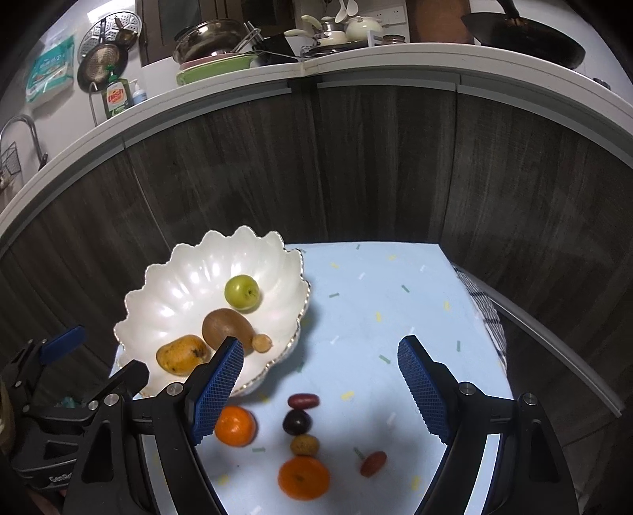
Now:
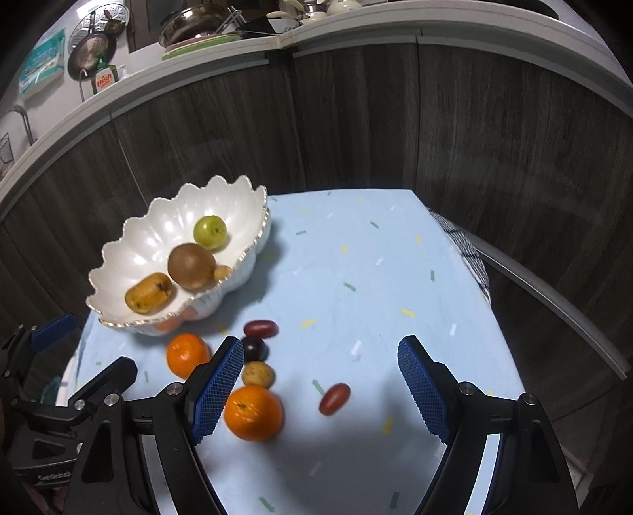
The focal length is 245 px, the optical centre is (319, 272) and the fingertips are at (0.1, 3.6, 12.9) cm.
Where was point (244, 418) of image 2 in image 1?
[300, 487]
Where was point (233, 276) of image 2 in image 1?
[275, 350]
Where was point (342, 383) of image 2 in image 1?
[380, 451]
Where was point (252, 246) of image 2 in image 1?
[296, 324]
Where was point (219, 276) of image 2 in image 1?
[258, 346]
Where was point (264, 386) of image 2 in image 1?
[311, 455]
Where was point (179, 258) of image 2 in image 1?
[215, 328]
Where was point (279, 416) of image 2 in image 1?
[325, 481]
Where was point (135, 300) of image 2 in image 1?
[170, 364]
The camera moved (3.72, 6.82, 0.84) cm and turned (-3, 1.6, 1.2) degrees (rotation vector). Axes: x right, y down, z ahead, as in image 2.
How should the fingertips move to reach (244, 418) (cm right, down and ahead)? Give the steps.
Match in image 1: (300, 487)
Lens distortion: too large to triangulate
Estimated depth ~ 14.5 cm
Right of the camera ~ -5.3 cm
Down from the camera ~ 10.3 cm
From the fingertips = (right, down, depth) - fingertips = (-5.3, 10.3, 14.5) - (0.1, 3.6, 12.9) = (-5.4, 6.7, 1.6) cm
Between the fingers? no
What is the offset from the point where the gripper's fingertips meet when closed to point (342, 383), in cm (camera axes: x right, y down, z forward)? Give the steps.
Match in image 1: (380, 451)
Lens distortion: too large to triangulate
Estimated depth ~ 18.0 cm
Right of the camera ~ 1.8 cm
Down from the camera ~ 8.8 cm
From the fingertips = (right, down, depth) - fingertips = (1.8, 8.8, 18.0) - (0.1, 3.6, 12.9) = (1.7, 5.2, 5.1) cm
Between the fingers? no
